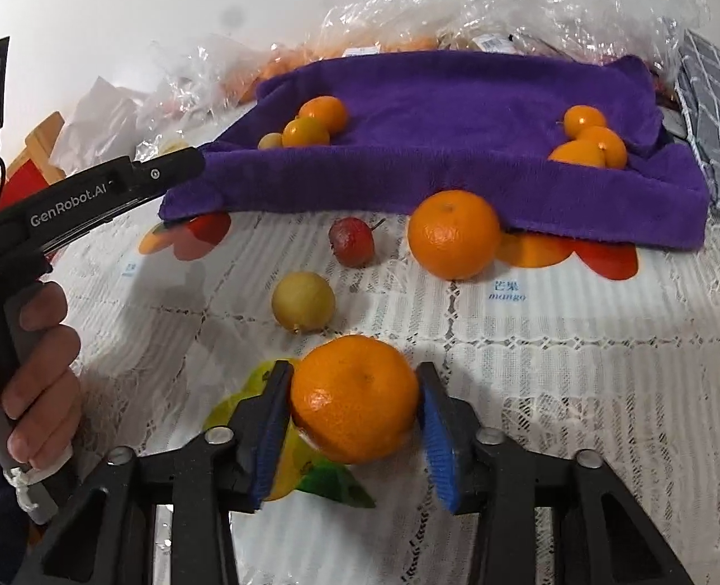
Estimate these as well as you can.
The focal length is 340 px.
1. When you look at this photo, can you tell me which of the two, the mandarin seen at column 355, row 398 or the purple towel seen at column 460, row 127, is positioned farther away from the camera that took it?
The purple towel
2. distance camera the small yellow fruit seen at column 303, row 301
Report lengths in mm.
140 mm
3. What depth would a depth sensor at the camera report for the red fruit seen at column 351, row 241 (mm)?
161 mm
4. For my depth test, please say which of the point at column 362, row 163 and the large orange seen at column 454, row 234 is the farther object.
The point at column 362, row 163
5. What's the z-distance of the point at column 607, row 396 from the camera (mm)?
104 mm
